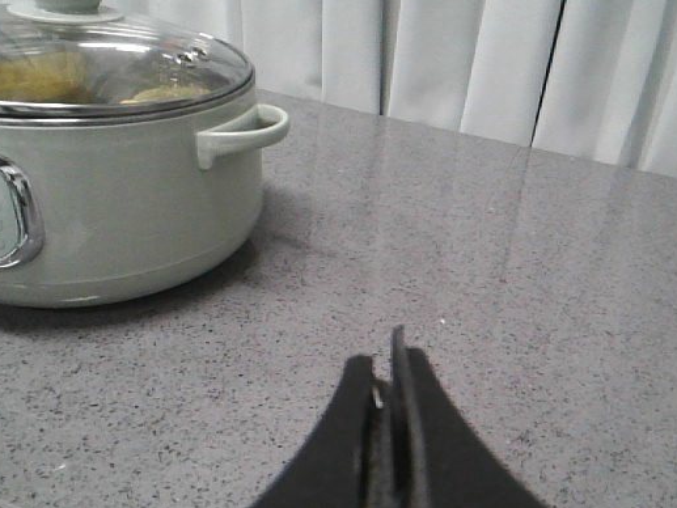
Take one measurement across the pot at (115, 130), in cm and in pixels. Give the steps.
Physical size ≈ 19.1 cm
Edge pixels: (125, 17), (125, 299)
Apparent size = 299 - 17 = 282 px
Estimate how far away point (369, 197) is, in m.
0.625
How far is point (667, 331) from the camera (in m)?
0.470
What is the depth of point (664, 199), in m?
0.692
